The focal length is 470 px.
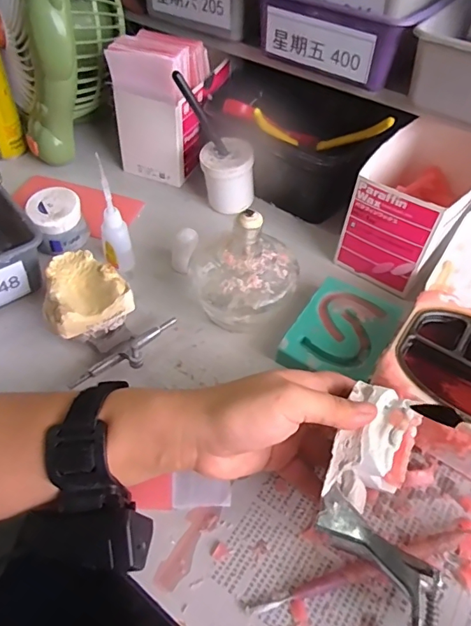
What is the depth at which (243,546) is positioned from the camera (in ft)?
1.012

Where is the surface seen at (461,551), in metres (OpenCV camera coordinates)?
(0.145, 0.153, 0.314)

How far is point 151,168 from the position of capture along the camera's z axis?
552mm

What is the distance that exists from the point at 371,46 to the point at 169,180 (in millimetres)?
257

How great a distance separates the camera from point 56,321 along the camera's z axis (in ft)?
1.184

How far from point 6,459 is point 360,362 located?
0.265 metres

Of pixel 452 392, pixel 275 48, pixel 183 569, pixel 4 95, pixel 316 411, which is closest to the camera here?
pixel 316 411

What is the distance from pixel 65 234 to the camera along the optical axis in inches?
17.59

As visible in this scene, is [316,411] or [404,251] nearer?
[316,411]

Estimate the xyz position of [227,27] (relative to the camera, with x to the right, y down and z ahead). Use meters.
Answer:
(-0.009, -0.315, 0.499)

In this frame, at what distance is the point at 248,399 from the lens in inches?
10.43

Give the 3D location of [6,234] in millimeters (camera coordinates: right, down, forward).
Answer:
(-240, -83, 474)

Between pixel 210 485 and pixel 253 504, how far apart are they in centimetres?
3.2

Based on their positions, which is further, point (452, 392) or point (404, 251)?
point (404, 251)

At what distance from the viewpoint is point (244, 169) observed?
48.4cm

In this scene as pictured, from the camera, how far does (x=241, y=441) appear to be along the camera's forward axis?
0.263m

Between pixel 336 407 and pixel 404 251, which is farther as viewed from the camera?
pixel 404 251

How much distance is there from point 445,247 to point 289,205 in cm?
17.4

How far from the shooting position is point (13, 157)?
0.578 m

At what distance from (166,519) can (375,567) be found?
134 millimetres

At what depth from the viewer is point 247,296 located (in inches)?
14.63

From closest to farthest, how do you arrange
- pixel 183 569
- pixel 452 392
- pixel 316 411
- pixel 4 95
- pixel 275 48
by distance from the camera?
pixel 316 411 < pixel 183 569 < pixel 452 392 < pixel 275 48 < pixel 4 95

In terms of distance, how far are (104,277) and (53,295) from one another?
0.042 metres
